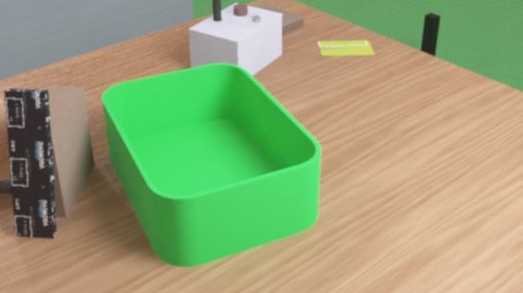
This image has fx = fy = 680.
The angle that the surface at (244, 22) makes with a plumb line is 90 degrees.
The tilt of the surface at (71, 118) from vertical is 0 degrees.
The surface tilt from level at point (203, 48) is 90 degrees.
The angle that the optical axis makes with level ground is 33 degrees.
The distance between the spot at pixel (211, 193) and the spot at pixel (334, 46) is 541 mm.
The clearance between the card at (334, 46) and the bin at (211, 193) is 243 mm.
